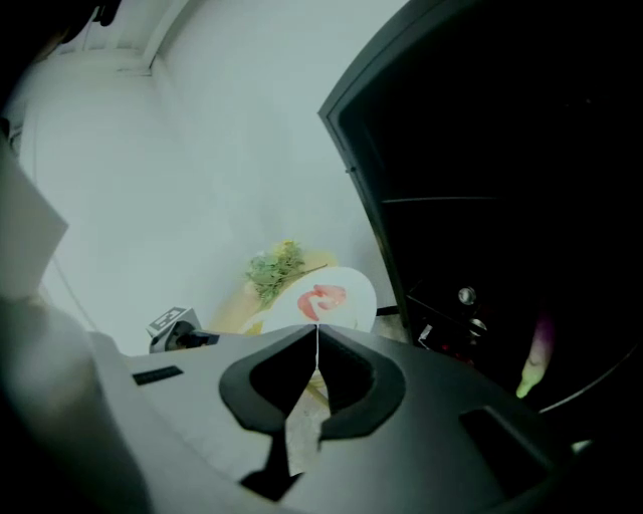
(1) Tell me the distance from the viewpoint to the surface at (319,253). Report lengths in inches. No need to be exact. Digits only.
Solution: 25
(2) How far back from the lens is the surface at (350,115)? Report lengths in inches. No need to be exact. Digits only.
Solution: 7
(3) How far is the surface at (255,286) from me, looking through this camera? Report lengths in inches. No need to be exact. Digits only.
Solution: 18
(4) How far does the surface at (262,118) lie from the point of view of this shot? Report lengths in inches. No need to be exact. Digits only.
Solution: 22
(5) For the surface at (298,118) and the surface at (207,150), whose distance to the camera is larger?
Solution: surface at (207,150)
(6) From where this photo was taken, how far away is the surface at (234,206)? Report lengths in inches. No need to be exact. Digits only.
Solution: 35
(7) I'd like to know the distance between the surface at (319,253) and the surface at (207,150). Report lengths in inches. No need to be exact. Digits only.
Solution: 38
